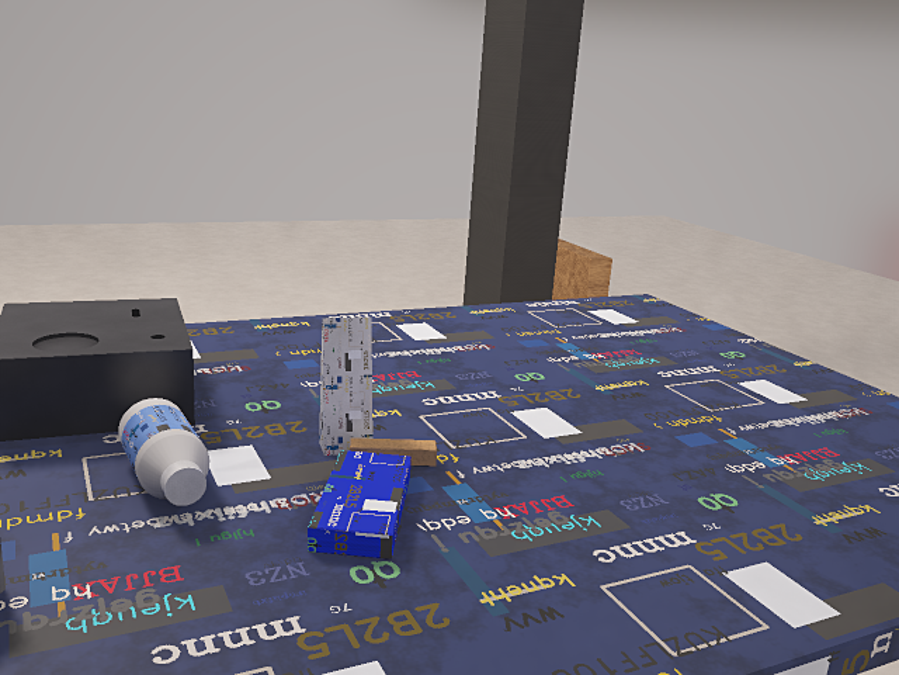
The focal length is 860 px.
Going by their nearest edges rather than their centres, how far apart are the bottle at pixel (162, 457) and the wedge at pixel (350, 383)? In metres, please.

about 0.108 meters

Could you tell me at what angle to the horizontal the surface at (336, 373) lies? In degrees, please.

about 77 degrees

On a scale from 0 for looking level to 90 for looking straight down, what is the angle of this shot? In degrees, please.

about 18 degrees

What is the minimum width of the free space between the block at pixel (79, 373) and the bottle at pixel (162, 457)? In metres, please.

about 0.056 meters

